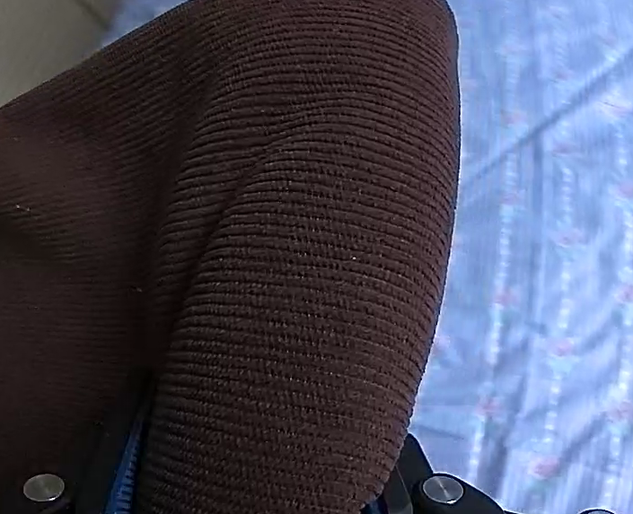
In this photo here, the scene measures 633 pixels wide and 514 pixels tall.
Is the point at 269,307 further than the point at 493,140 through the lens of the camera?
No

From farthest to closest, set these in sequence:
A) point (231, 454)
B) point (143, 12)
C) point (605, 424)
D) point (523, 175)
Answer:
point (143, 12) > point (523, 175) > point (605, 424) > point (231, 454)

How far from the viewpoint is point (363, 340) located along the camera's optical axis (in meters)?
0.087

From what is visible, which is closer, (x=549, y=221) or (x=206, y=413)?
(x=206, y=413)

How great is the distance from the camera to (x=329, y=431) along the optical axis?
0.268 feet

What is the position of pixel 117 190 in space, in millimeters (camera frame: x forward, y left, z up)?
(154, 59, 20)

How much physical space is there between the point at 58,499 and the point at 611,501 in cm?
36.5

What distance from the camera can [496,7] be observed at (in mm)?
551

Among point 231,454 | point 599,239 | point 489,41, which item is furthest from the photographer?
point 489,41

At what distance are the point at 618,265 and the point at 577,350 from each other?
0.243 feet

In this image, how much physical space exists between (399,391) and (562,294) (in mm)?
353

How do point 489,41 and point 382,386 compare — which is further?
point 489,41

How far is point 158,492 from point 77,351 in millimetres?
94

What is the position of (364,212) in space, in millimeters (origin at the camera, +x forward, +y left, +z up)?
(94, -8, 8)

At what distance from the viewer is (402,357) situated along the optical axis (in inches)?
3.52

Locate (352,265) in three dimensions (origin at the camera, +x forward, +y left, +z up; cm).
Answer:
(9.1, -0.6, -0.2)

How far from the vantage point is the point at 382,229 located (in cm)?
9.4

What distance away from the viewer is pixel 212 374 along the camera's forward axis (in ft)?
0.285

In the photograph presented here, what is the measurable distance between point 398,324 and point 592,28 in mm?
537

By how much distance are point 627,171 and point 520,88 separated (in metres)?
0.142

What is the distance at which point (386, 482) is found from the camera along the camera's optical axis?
0.278 ft

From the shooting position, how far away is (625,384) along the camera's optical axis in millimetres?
343

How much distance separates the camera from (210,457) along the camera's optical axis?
82mm
